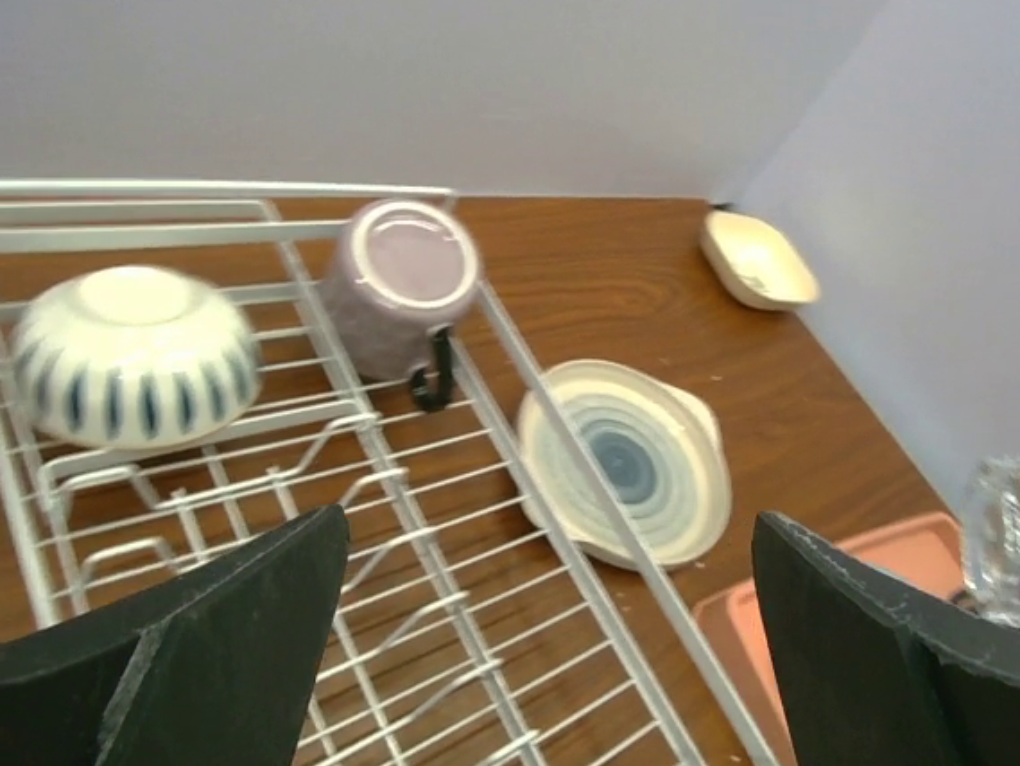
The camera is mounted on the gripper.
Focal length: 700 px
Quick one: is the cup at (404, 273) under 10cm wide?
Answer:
Yes.
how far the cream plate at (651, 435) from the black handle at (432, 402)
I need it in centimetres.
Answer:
22.1cm.
